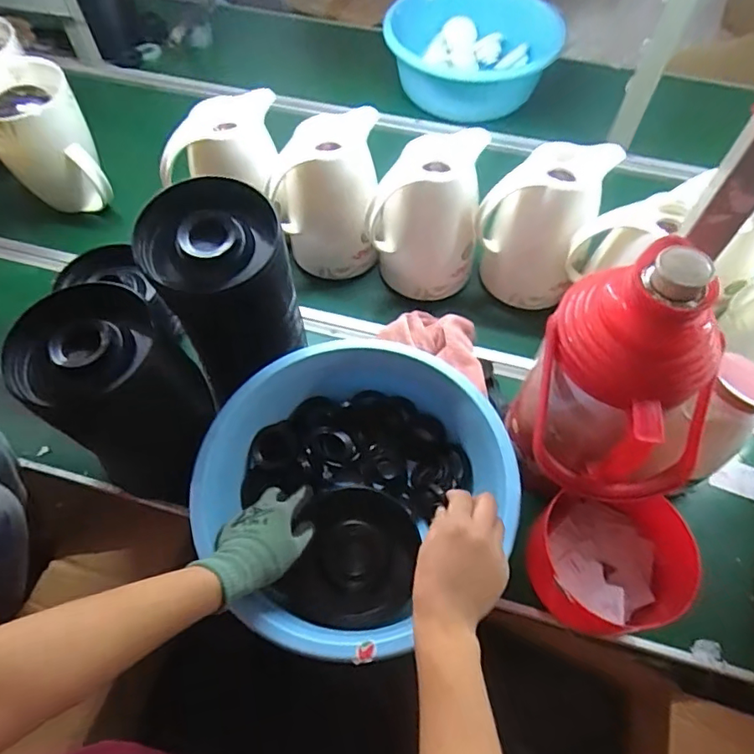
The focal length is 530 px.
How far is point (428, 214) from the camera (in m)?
0.767
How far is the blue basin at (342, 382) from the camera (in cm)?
67.0
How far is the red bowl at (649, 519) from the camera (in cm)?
65.2
